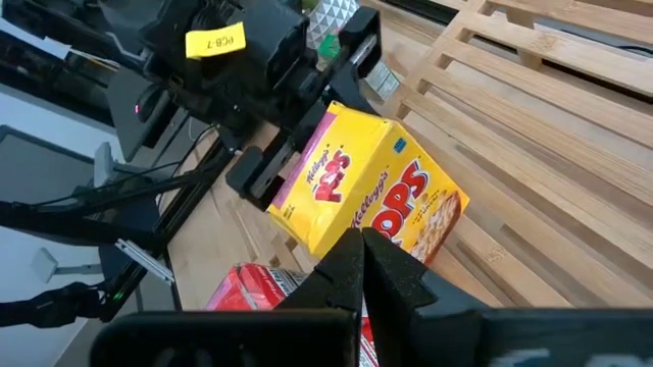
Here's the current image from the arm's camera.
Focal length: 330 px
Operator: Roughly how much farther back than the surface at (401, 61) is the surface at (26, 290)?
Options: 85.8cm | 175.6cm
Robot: 175.6cm
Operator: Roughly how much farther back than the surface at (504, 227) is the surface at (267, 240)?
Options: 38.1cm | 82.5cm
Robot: 38.1cm
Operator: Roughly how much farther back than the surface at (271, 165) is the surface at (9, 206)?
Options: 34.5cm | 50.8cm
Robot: 34.5cm
